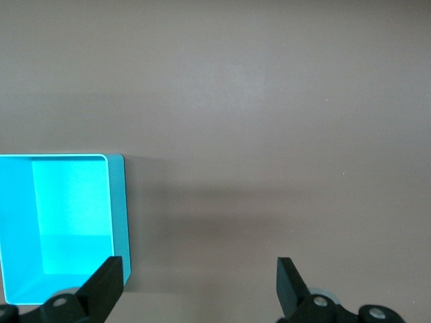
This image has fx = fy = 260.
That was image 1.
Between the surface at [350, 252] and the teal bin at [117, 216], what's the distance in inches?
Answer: 21.3 in.
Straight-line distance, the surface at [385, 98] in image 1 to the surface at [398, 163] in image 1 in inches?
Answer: 5.8 in.
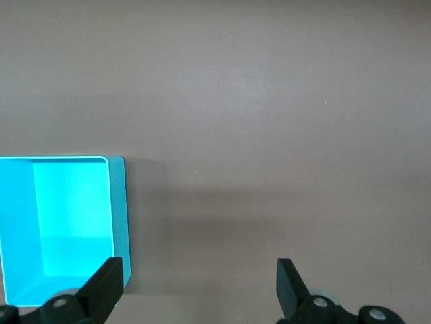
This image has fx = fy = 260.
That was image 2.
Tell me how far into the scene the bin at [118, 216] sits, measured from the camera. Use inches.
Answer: 22.3 in.
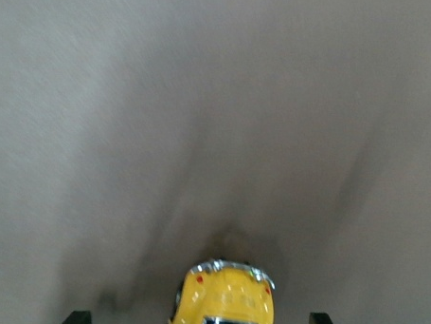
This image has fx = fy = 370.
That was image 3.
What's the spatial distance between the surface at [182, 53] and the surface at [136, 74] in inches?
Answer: 0.8 in.
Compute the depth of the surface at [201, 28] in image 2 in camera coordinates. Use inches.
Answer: 21.8 in.
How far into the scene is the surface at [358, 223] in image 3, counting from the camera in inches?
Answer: 6.7 in.
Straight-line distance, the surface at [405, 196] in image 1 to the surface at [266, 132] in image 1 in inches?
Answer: 13.8 in.
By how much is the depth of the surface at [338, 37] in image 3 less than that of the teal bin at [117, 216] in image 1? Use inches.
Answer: 15.9 in.
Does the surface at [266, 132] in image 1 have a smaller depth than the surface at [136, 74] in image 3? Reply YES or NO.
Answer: NO.
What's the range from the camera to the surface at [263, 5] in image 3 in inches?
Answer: 5.8 in.
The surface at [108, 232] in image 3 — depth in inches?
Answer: 6.1 in.
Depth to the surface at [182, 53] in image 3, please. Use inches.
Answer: 5.8 in.
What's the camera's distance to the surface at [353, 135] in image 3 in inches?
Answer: 6.4 in.
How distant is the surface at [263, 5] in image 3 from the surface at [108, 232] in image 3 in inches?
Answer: 4.4 in.
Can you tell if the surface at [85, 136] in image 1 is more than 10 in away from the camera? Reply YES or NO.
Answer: YES.
